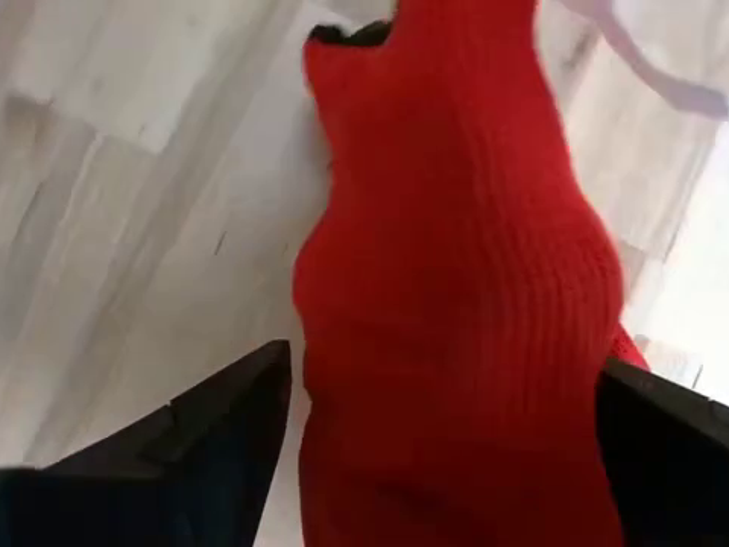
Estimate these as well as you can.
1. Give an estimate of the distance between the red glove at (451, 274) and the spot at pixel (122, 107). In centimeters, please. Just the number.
8
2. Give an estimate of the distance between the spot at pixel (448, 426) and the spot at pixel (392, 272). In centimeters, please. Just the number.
3
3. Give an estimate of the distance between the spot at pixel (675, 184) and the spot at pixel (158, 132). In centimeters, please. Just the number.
14
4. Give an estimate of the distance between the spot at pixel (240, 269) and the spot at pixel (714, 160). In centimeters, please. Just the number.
14
